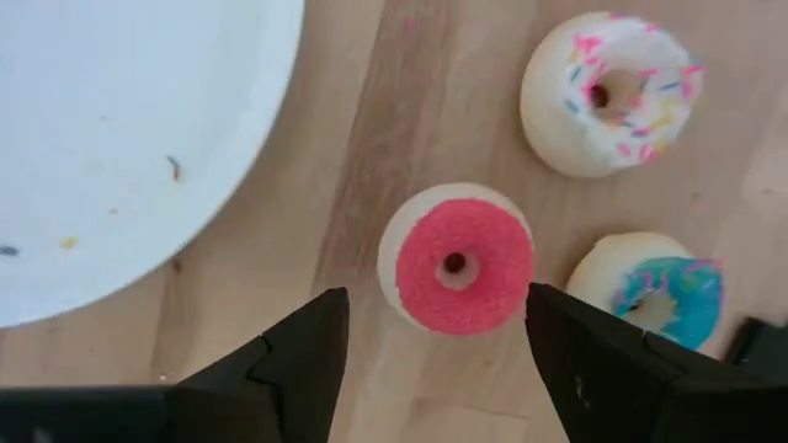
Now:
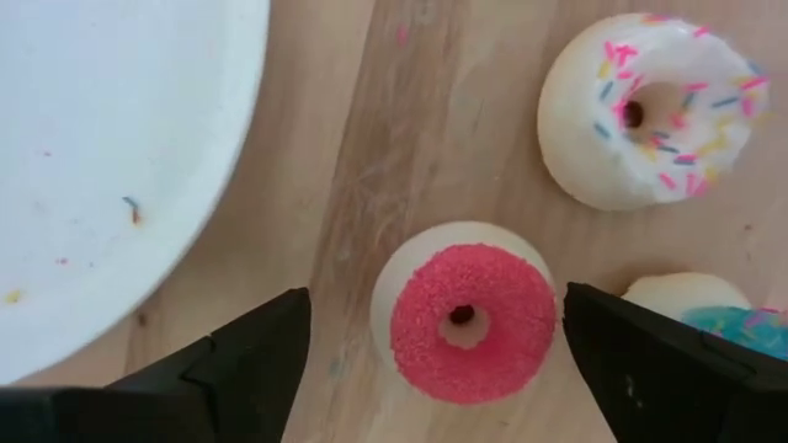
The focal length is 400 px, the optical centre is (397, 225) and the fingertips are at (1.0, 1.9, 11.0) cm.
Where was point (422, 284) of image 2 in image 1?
[422, 231]
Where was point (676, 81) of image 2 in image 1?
[632, 69]
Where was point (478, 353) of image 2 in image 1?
[469, 292]
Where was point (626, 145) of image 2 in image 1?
[592, 120]
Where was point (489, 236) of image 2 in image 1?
[479, 193]
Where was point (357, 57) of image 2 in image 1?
[370, 43]
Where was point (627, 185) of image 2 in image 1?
[591, 153]
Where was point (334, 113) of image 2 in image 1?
[350, 90]
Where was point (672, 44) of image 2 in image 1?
[629, 38]
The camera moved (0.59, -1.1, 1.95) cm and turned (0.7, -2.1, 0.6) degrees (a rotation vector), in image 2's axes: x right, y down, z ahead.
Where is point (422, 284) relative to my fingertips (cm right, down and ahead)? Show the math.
In image 1: (422, 231)
Lens distortion: small
Without the rotation = (422, 231) rotated by (-0.7, 2.1, -0.6) degrees = (437, 236)
Parallax in y = 236 - 284 = -48 px
Pixels from centre = 236 - 225 = 11 px
Depth = (focal length * move down - pixels from centre * move ahead) / parallax = (400 * (-1.1) - 11 * 1.95) / (-48) = (-440 - 21.45) / (-48) = -461.45 / (-48) = 9.6 cm
Right of the camera = (x - centre x) * depth / focal length = (422 - 397) * 9.6 / 400 = 0.6 cm
Down from the camera = (y - centre y) * depth / focal length = (284 - 225) * 9.6 / 400 = 1.4 cm
From the fingertips = (right, down, depth) - fingertips = (0.6, 1.4, 9.6) - (1.0, 1.9, 11.0) = (-0.4, -0.5, -1.4) cm
Is that point where the fingertips would close? yes
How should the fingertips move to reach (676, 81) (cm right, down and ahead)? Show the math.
In image 1: (632, 69)
Lens distortion: small
Without the rotation = (632, 69) rotated by (-0.7, 2.1, -0.6) degrees = (649, 69)
Parallax in x = 649 - 676 = -27 px
Pixels from centre = 649 - 397 = 252 px
Depth = (focal length * move right - pixels from centre * move ahead) / parallax = (400 * 0.59 - 252 * 1.95) / (-27) = (236 - 491.4) / (-27) = -255.4 / (-27) = 9.5 cm
Right of the camera = (x - centre x) * depth / focal length = (676 - 397) * 9.5 / 400 = 6.6 cm
Down from the camera = (y - centre y) * depth / focal length = (81 - 225) * 9.5 / 400 = -3.4 cm
From the fingertips = (right, down, depth) - fingertips = (6.6, -3.4, 9.5) - (1.0, 1.9, 11.0) = (5.6, -5.3, -1.5) cm
Is that point where the fingertips would close? no
